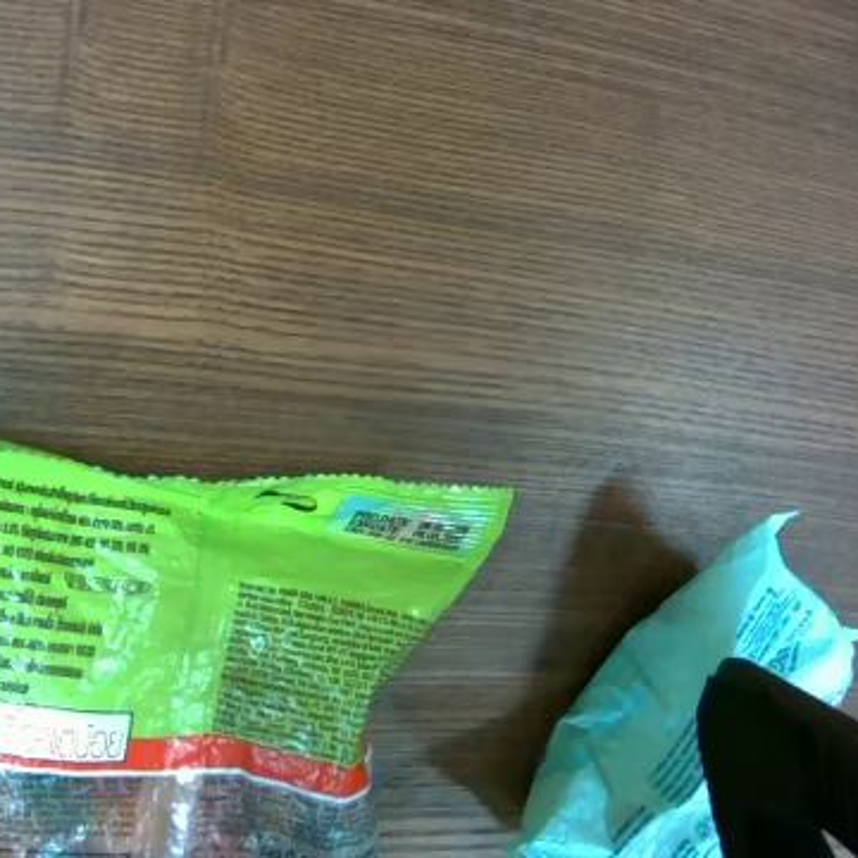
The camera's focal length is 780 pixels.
**Question:** If the camera pans left, does the pale teal plastic packet located at (620, 794) leave the frame later or earlier than whatever is at the centre right now?
**Answer:** Earlier.

**Question:** If the green snack bag located at (170, 623) were knocked straight sideways toward the closer of the photo's left and right edges, which edge would it head for, right or left?
**Answer:** Left.

**Question:** The green snack bag located at (170, 623) would end up on which side, left or right, if the picture were turned through 180°?
**Answer:** Right.

